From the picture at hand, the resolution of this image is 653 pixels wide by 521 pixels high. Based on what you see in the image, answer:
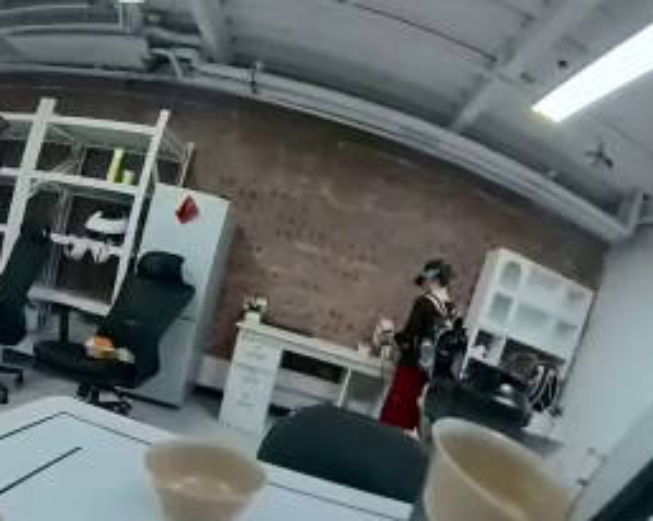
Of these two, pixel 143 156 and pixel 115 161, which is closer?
pixel 115 161

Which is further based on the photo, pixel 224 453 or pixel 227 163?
pixel 227 163

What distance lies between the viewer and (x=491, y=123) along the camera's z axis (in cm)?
312.7

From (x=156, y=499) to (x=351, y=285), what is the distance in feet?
9.63

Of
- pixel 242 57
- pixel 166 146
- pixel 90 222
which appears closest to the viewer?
pixel 90 222

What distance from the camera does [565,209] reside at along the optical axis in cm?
313.0

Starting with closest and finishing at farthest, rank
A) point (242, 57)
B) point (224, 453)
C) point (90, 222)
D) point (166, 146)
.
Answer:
point (224, 453)
point (90, 222)
point (166, 146)
point (242, 57)

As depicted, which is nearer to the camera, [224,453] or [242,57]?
[224,453]

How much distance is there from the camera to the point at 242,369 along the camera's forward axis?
2569 millimetres

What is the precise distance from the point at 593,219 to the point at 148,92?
152.39 inches

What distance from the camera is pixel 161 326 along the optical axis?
81.81 inches

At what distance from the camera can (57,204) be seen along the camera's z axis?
9.758 feet

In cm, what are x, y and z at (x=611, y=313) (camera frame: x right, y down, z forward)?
(253.9, 30.8, 301.4)

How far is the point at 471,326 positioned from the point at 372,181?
143.3 centimetres

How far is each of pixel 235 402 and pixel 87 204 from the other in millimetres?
2070

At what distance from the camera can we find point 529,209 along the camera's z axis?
11.071 ft

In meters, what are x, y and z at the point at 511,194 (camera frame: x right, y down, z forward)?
(1.616, -0.653, 3.375)

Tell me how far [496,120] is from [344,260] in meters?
1.67

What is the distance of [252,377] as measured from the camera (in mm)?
2568

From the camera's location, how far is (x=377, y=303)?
3200mm

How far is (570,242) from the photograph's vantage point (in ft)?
11.04

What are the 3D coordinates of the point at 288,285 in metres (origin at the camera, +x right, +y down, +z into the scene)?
(-0.308, 0.199, 3.169)

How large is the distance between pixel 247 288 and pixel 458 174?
2.02m
